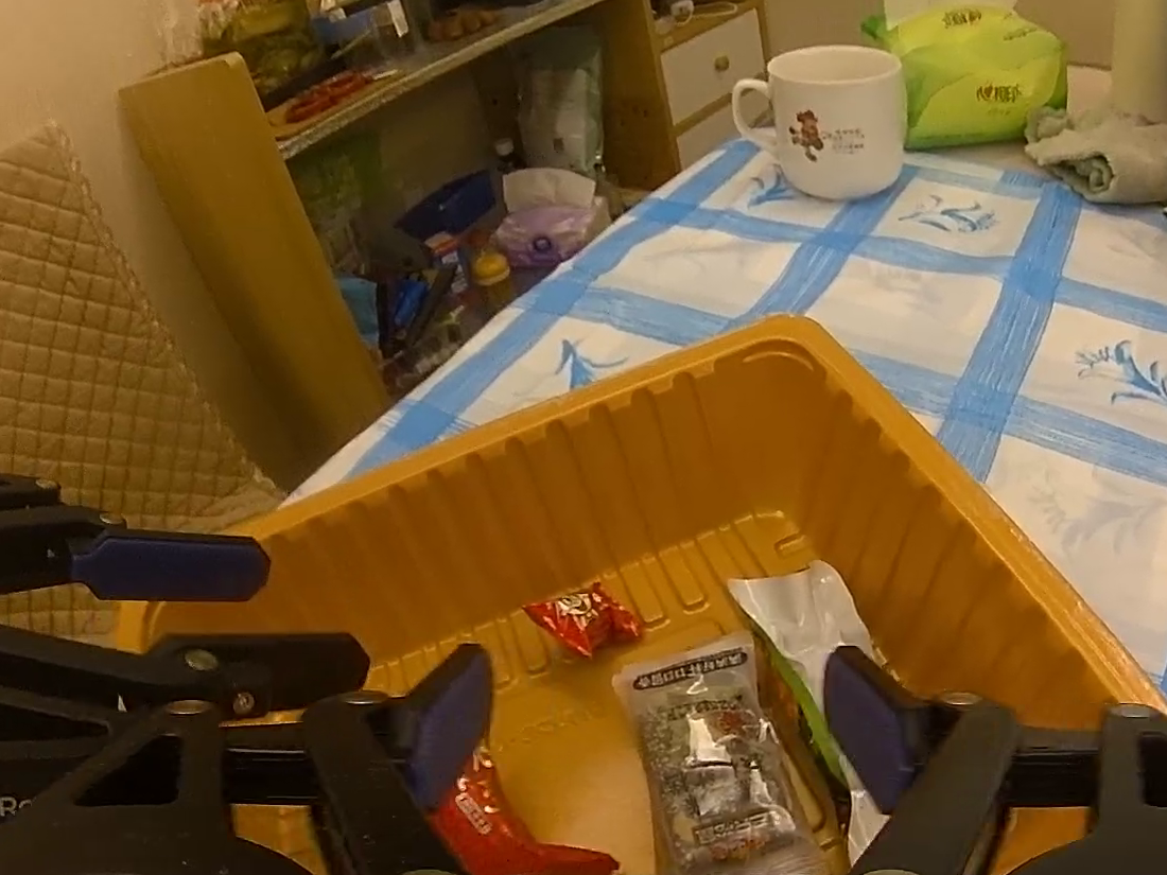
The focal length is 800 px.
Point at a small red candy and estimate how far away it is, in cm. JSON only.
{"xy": [579, 619], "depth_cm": 25.2}
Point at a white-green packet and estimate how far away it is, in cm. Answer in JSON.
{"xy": [797, 617], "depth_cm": 23.5}
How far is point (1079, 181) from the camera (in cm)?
43.3
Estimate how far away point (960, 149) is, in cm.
49.9
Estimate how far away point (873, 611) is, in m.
0.252
